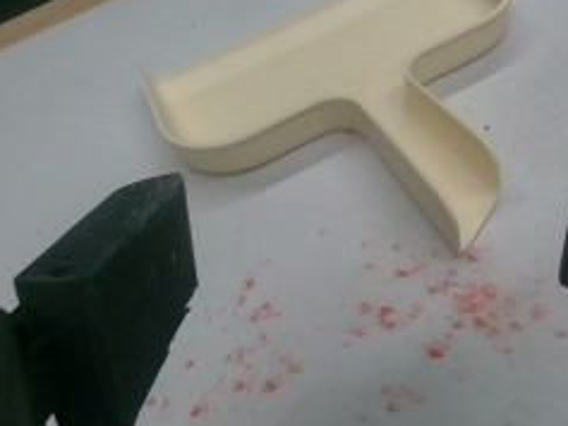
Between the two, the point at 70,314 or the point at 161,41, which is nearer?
the point at 70,314

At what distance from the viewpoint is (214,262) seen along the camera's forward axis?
204 mm

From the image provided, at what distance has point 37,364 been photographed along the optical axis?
73 mm

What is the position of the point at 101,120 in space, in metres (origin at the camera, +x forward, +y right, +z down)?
(0.287, -0.093, -0.047)

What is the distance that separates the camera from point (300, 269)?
0.189 metres

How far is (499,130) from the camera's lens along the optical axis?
0.201m

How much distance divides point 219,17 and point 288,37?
5.6 centimetres

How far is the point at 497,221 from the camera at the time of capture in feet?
0.575

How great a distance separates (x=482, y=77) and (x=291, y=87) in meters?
0.090

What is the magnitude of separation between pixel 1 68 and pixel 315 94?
221mm

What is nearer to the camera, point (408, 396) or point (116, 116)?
point (408, 396)

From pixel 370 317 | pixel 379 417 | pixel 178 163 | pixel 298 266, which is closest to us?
pixel 379 417

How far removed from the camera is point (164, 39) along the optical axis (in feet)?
1.051

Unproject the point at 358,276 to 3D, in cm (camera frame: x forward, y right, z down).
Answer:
(17.9, 2.6, 2.2)

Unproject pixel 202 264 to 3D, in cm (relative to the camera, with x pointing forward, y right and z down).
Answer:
(20.5, -3.1, 2.0)

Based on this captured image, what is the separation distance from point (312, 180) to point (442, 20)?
0.114 m

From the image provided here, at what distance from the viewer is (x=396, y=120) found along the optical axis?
0.221 m

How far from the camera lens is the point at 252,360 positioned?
0.564ft

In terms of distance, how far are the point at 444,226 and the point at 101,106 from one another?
0.202 metres

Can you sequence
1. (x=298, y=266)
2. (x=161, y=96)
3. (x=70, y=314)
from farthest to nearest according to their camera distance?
1. (x=161, y=96)
2. (x=298, y=266)
3. (x=70, y=314)

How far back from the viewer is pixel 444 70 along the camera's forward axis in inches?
9.04

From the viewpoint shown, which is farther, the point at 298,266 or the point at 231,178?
the point at 231,178
